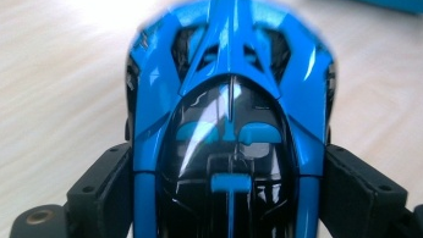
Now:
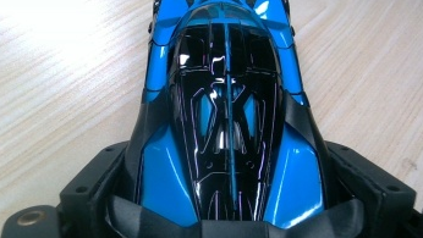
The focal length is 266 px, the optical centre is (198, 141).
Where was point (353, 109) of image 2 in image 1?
hidden
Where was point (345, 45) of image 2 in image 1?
[407, 158]
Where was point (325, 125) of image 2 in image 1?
hidden
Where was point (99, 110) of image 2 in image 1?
hidden
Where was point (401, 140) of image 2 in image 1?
out of view
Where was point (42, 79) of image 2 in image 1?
hidden
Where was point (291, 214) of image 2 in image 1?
out of view
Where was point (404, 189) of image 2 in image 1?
on the gripper
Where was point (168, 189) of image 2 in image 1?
out of view
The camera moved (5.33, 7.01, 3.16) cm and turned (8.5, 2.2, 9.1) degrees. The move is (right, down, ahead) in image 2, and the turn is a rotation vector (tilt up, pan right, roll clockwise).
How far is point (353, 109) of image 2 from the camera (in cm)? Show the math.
Match in image 1: hidden, so can't triangulate
Estimated depth ≈ 12.7 cm
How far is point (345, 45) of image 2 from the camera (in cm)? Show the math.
Match in image 1: (407, 158)
Lens distortion: small
With the camera's turn undone = (407, 158) rotated by (-8.5, -2.2, -9.1) degrees = (396, 165)
Parallax in y = 165 - 45 = 120 px
Pixels from centre = 165 - 141 = 24 px
Depth = (focal length * move down - pixels from centre * move ahead) / parallax = (266 * 7.01 - 24 * 3.16) / 120 = (1864.66 - 75.84) / 120 = 1788.82 / 120 = 14.9 cm
